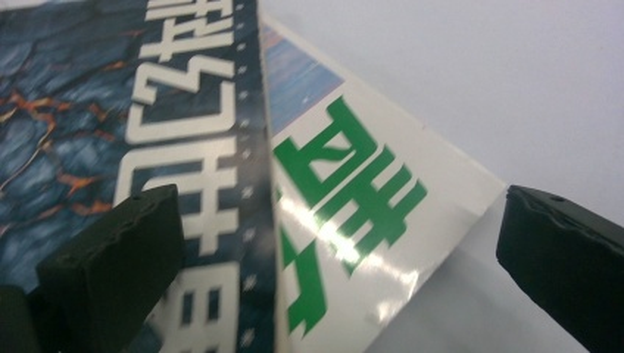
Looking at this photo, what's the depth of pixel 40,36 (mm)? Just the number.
141
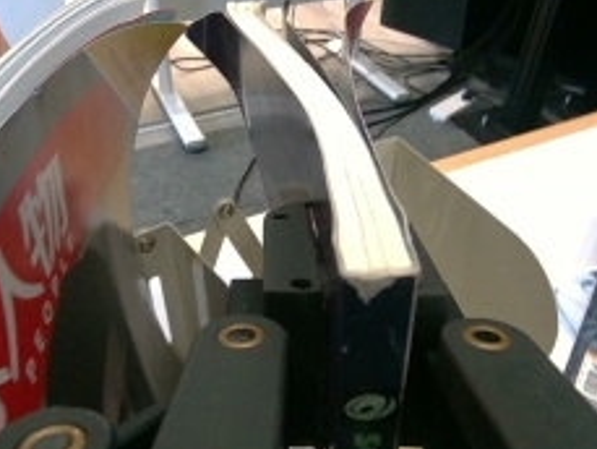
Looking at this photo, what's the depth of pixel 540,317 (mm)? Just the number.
258
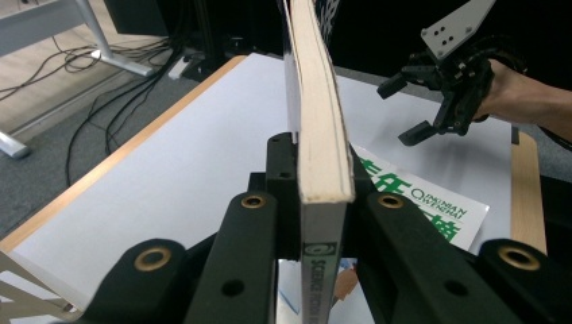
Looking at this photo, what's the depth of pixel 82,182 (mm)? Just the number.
413
